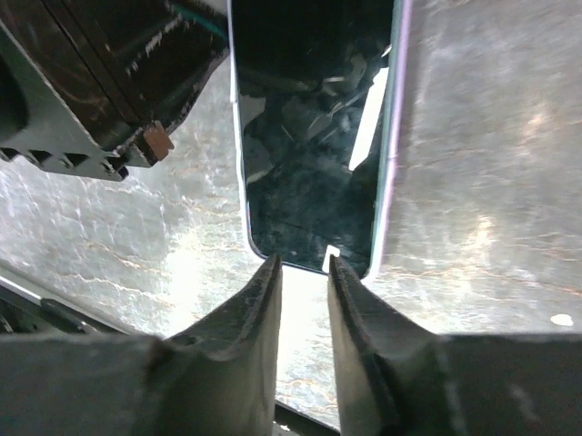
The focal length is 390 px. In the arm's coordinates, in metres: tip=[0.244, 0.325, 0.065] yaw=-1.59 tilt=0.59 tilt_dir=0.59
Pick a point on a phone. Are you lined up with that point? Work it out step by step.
Phone: at (318, 49)
Going straight down, the gripper lands at: (344, 213)
Gap right in the picture ~ -0.012 m
Gap up in the picture ~ 0.076 m
Picture right, in the arm's axes = (cos(yaw), sin(yaw)) = (cos(-1.59), sin(-1.59)) = (-0.019, -1.000)
Picture up, in the arm's axes = (-sin(yaw), cos(yaw)) = (1.000, -0.019)
Move = gap right * picture right + gap up * picture up = -0.012 * (-0.019, -1.000) + 0.076 * (1.000, -0.019) = (0.076, 0.011) m
New position = tip + move = (0.244, 0.325) + (0.076, 0.011) = (0.320, 0.336) m
Length of the move = sqrt(0.076**2 + 0.011**2) = 0.077 m
Lined up (within 0.02 m)? 0.077 >= 0.02, so no
